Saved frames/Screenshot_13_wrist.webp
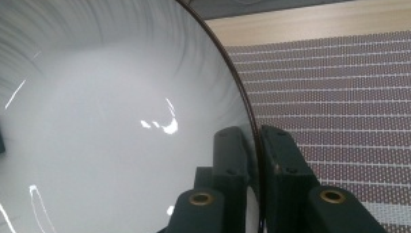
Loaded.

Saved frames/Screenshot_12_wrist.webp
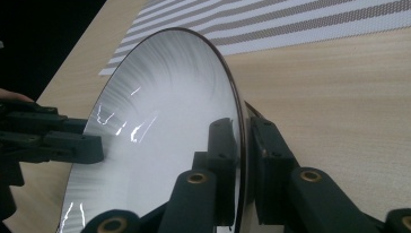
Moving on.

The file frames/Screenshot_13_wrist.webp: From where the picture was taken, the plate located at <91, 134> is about 17.1 cm away.
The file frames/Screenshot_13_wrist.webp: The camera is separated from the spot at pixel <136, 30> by 13.8 cm.
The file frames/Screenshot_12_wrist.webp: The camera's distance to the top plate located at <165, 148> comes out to 18.1 cm.
